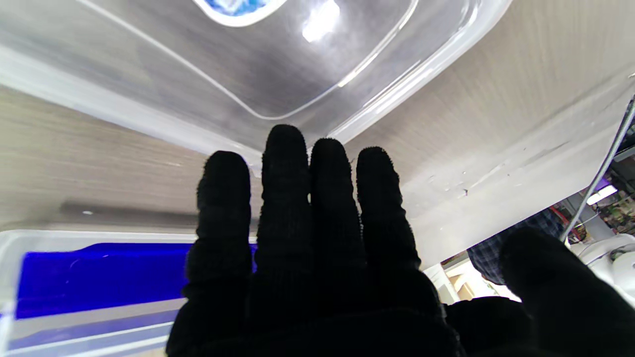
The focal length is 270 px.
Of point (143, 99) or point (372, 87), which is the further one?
point (372, 87)

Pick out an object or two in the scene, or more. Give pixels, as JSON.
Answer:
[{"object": "clear plastic lid", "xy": [317, 25]}]

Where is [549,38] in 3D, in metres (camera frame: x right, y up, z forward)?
(0.133, 0.081, 0.157)

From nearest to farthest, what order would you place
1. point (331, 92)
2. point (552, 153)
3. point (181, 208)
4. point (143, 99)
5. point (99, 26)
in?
point (99, 26)
point (143, 99)
point (331, 92)
point (181, 208)
point (552, 153)

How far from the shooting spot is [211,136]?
0.126 meters

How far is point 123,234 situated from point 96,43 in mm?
121

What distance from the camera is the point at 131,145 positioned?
115 mm

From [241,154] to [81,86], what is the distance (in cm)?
6.9

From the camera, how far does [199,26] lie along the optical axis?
0.085 metres

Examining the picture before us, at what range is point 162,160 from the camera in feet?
0.419

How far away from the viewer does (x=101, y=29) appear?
7.8 cm

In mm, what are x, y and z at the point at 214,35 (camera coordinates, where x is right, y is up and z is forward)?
(-36, 47, 89)

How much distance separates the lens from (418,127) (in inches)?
7.32

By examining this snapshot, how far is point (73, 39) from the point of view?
0.078 m

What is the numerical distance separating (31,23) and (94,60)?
15 millimetres

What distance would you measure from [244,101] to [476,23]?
11.4 centimetres

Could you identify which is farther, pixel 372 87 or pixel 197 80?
pixel 372 87

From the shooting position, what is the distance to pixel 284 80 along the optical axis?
0.376 ft
